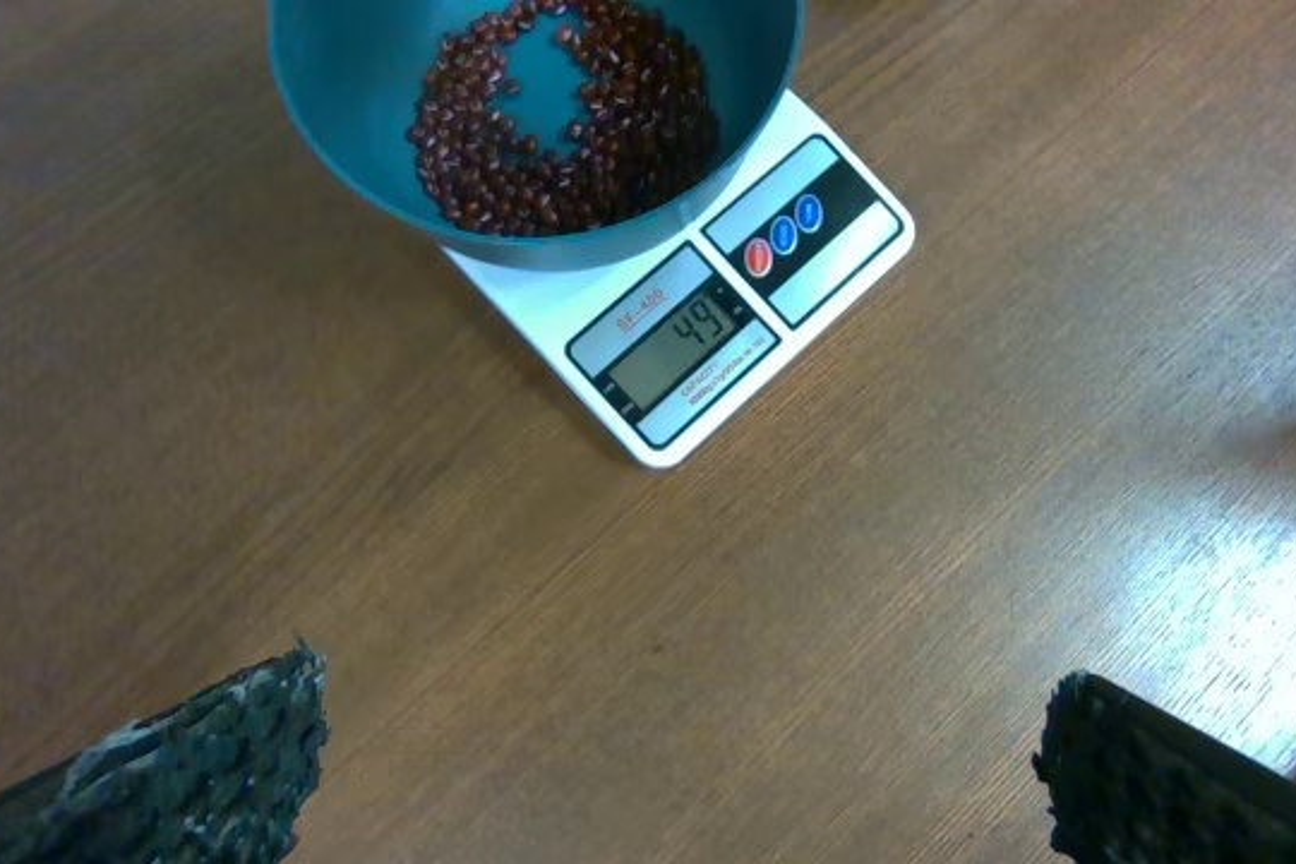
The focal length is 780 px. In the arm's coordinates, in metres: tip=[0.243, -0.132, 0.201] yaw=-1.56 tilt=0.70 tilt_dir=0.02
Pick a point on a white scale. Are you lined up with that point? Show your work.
White scale: pixel (666, 332)
Spot straight below the gripper: (698, 653)
Offset right in the image ~ -0.014 m
Offset up in the image ~ 0.123 m
Image right, in the arm's axes = (cos(yaw), sin(yaw)) = (cos(-1.56), sin(-1.56)) = (0.011, -1.000)
Image up, in the arm's axes = (-sin(yaw), cos(yaw)) = (1.000, 0.011)
Move = offset right * image right + offset up * image up = -0.014 * (0.011, -1.000) + 0.123 * (1.000, 0.011) = (0.123, 0.015) m
New position = tip + move = (0.243, -0.132) + (0.123, 0.015) = (0.366, -0.117) m
Distance to move = sqrt(0.123**2 + 0.015**2) = 0.124 m
Lined up (within 0.02 m)? 0.124 >= 0.02, so no
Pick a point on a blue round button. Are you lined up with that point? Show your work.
Blue round button: pixel (810, 207)
Spot straight below the gripper: (698, 653)
Offset right in the image ~ 0.045 m
Offset up in the image ~ 0.179 m
Image right, in the arm's axes = (cos(yaw), sin(yaw)) = (cos(-1.56), sin(-1.56)) = (0.011, -1.000)
Image up, in the arm's axes = (-sin(yaw), cos(yaw)) = (1.000, 0.011)
Move = offset right * image right + offset up * image up = 0.045 * (0.011, -1.000) + 0.179 * (1.000, 0.011) = (0.179, -0.043) m
New position = tip + move = (0.243, -0.132) + (0.179, -0.043) = (0.422, -0.175) m
Distance to move = sqrt(0.179**2 + (-0.043)**2) = 0.184 m
Lined up (within 0.02 m)? 0.184 >= 0.02, so no
